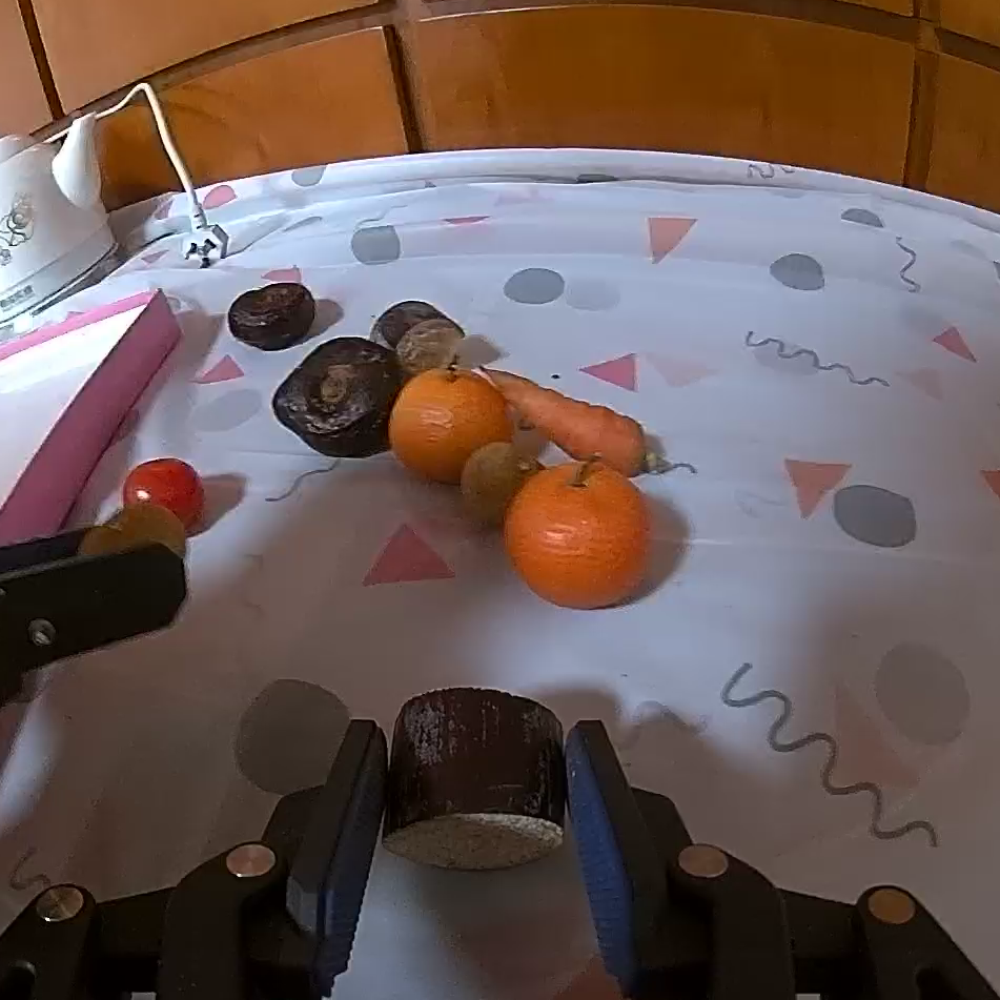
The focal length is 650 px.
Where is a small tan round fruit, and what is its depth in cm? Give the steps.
Pixel: (496, 469)
Endpoints: (469, 512), (514, 449)
Size in the image = √((514 − 469)² + (512 − 449)²) = 77 px
Real size ≈ 2.3 cm
Depth = focal length × real size ÷ size in the image = 650 × 2.3 ÷ 77 = 19.4 cm
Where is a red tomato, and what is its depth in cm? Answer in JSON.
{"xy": [169, 483], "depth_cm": 20.3}
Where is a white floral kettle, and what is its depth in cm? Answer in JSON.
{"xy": [23, 217], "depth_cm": 37.4}
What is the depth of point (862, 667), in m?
0.15
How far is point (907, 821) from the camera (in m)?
0.12
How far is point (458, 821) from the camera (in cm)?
10.8
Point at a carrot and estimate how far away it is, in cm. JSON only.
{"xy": [590, 431], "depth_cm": 20.1}
